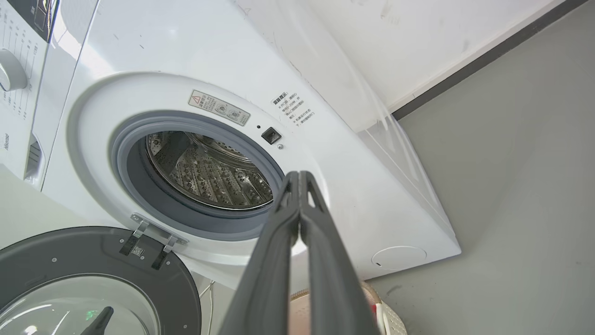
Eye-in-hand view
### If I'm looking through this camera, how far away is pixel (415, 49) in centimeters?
Pixel (415, 49) sits about 75.7 cm away.

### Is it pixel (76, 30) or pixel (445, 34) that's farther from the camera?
My answer is pixel (445, 34).

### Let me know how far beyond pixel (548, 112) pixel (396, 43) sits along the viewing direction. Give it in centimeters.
About 23.3 cm further away.

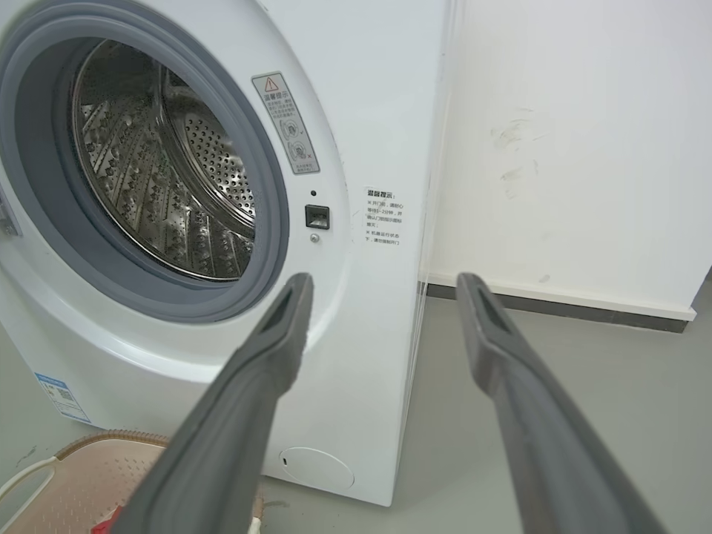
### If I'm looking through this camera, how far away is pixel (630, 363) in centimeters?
Pixel (630, 363) sits about 80.6 cm away.

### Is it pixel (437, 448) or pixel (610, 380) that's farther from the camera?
My answer is pixel (610, 380).

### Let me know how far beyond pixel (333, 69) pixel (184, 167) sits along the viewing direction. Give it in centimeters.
About 54.2 cm further away.

